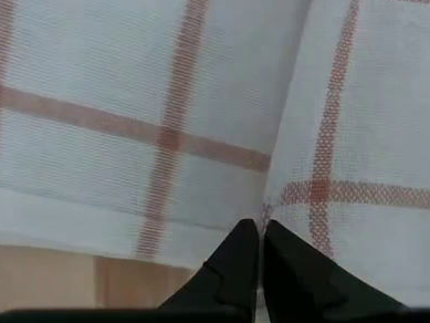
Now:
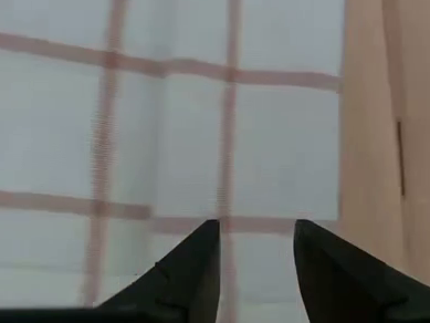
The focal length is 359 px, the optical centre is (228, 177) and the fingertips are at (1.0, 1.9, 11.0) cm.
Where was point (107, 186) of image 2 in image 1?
[184, 112]
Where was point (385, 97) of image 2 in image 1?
out of view
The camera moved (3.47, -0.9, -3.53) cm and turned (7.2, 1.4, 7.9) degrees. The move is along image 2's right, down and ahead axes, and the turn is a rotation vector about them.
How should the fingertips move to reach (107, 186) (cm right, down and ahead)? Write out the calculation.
Match in image 1: (184, 112)
Lens distortion: small
Without the rotation = (184, 112) rotated by (-7.2, -1.4, -7.9) degrees = (170, 165)
Parallax in x = 170 - 107 = 63 px
Pixels from centre = 170 - 228 = -58 px
Depth = (focal length · move right - pixels from centre · move ahead) / parallax = (359 · 3.47 - (-58) · (-3.53)) / 63 = (1245.73 - 204.74) / 63 = 1040.99 / 63 = 16.5 cm
Right of the camera = (x - centre x) · depth / focal length = (107 - 228) · 16.5 / 359 = -5.6 cm
Down from the camera = (y - centre y) · depth / focal length = (186 - 177) · 16.5 / 359 = 0.4 cm
From the fingertips = (right, down, depth) - fingertips = (-5.6, 0.4, 16.5) - (1.0, 1.9, 11.0) = (-6.6, -1.5, 5.5) cm
Between the fingers? no
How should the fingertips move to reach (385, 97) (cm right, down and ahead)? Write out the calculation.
Match in image 1: out of view, so can't triangulate
Depth ≈ 19.3 cm
Right of the camera = (x - centre x) · depth / focal length = (385 - 228) · 19.3 / 359 = 8.4 cm
Down from the camera = (y - centre y) · depth / focal length = (97 - 177) · 19.3 / 359 = -4.3 cm
From the fingertips = (right, down, depth) - fingertips = (8.4, -4.3, 19.3) - (1.0, 1.9, 11.0) = (7.4, -6.2, 8.3) cm
Between the fingers? no
